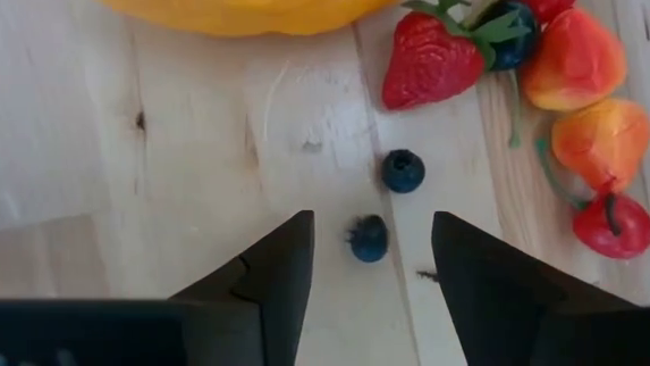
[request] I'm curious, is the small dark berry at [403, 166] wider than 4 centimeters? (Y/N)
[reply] N
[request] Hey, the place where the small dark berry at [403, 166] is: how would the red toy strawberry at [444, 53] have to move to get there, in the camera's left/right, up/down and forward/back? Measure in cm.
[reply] 1.0 left, then 3.5 down, then 1.4 forward
